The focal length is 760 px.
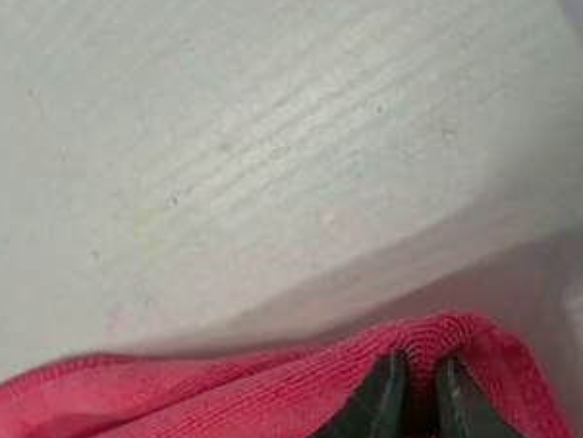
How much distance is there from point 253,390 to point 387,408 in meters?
0.091

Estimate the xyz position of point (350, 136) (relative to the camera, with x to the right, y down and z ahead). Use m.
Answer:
(0.013, -0.018, 0.167)

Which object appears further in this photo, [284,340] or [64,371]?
[64,371]

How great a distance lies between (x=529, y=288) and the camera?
157 millimetres

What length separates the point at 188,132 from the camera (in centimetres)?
18.8

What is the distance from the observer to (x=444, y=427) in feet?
0.364

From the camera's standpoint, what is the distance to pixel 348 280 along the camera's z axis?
0.592 feet

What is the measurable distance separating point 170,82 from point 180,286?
54mm

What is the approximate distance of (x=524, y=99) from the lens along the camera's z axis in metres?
0.144

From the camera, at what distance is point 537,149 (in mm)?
146

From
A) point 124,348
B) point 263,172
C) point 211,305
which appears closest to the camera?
point 263,172

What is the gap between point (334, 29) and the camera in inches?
6.29

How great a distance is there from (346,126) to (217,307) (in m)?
0.066

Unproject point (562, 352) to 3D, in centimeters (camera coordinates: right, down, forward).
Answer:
(5.9, 2.9, 15.8)

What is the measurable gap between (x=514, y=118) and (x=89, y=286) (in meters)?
0.133

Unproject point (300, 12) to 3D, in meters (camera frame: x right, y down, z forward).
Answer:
(0.002, -0.042, 0.162)

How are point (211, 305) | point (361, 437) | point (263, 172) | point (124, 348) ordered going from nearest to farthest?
point (361, 437), point (263, 172), point (211, 305), point (124, 348)

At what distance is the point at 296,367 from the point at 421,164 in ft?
0.209

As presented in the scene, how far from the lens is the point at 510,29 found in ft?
0.463

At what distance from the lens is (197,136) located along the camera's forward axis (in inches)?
7.37

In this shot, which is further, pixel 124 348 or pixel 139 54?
pixel 124 348

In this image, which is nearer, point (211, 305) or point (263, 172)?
point (263, 172)

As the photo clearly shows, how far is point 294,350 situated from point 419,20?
0.089 metres
